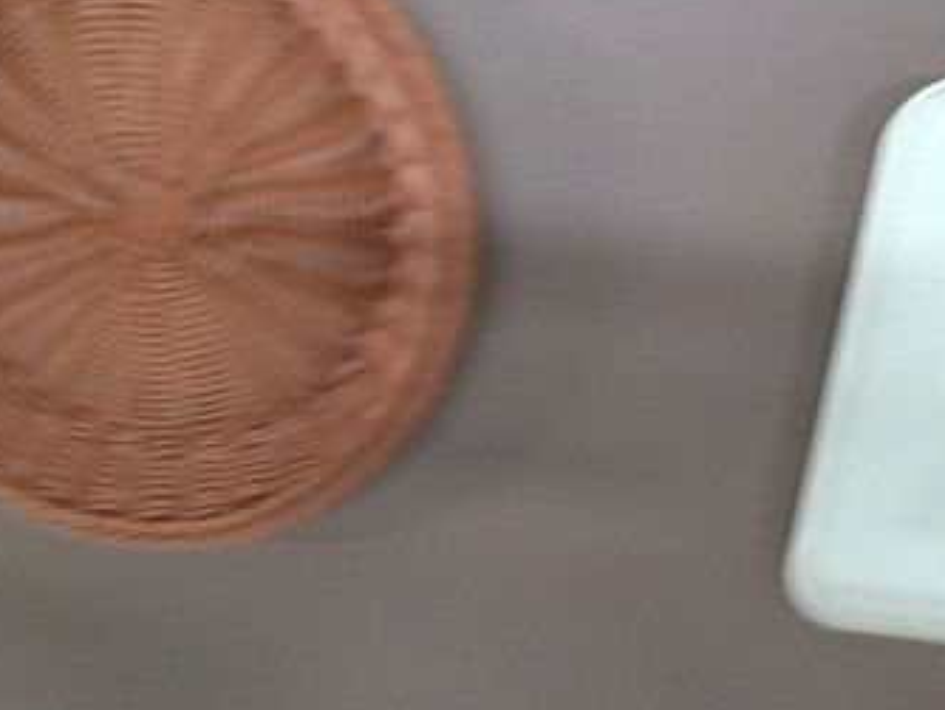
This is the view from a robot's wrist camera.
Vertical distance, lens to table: 503 millimetres.
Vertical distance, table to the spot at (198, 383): 15 millimetres.
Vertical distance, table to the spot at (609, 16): 0 millimetres.
